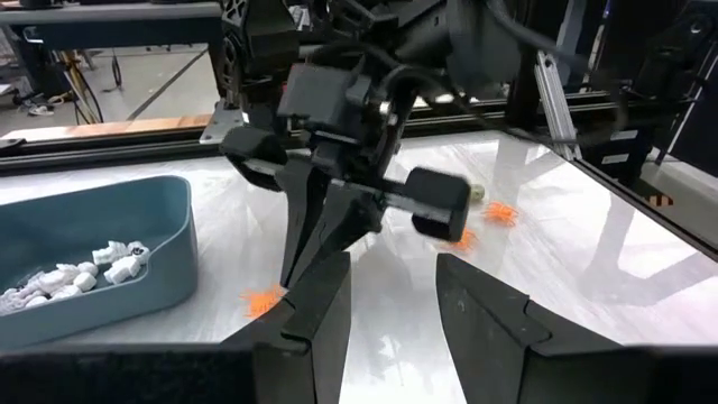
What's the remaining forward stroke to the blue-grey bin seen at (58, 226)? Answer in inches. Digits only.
6.6
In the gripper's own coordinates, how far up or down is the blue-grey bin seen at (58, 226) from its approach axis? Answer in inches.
2.3 down
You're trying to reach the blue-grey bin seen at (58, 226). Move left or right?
left
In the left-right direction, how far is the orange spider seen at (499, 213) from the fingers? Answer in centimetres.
11.7 to the right
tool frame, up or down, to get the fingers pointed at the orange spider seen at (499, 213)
down
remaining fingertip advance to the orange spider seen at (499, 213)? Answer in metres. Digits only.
0.219
